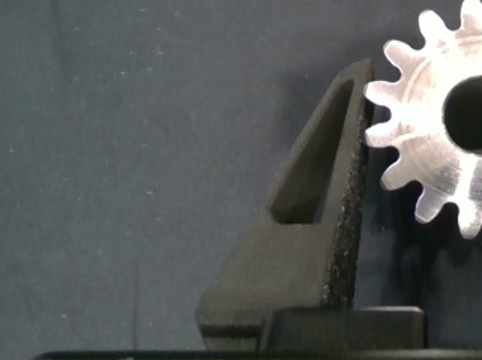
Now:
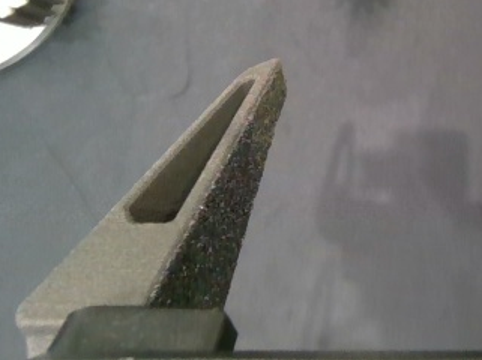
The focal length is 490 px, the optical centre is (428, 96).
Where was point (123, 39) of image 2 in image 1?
[2, 312]
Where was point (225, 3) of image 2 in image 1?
[209, 249]
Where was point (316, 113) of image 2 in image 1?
out of view
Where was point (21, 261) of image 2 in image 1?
out of view
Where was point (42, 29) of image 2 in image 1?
out of view
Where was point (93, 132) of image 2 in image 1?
out of view
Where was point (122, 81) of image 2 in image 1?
out of view
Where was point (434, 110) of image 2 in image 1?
out of view
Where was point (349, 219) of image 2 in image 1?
out of view
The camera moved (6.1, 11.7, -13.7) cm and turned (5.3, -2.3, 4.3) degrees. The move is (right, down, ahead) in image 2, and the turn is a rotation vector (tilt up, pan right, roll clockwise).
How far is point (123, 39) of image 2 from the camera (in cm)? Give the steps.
Same point in image 1: (2, 312)
Lens distortion: small
Corrected for the turn = (2, 312) rotated by (-5.3, 2.3, -4.3) degrees = (35, 392)
Disparity in y = 392 - 39 = 353 px
Pixels from centre = 392 - 96 = 296 px
Depth = (focal length * move down - pixels from centre * move ahead) / disparity = (490 * 11.7 - 296 * (-13.7)) / 353 = (5733 - (-4055.2)) / 353 = 9788.2 / 353 = 27.7 cm
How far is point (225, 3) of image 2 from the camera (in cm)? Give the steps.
Same point in image 1: (209, 249)
Lens distortion: small
Corrected for the turn = (209, 249) rotated by (-5.3, 2.3, -4.3) degrees = (239, 313)
Disparity in y = 313 - 3 = 310 px
Pixels from centre = 313 - 96 = 217 px
Depth = (focal length * move down - pixels from centre * move ahead) / disparity = (490 * 11.7 - 217 * (-13.7)) / 310 = (5733 - (-2972.9)) / 310 = 8705.9 / 310 = 28.1 cm
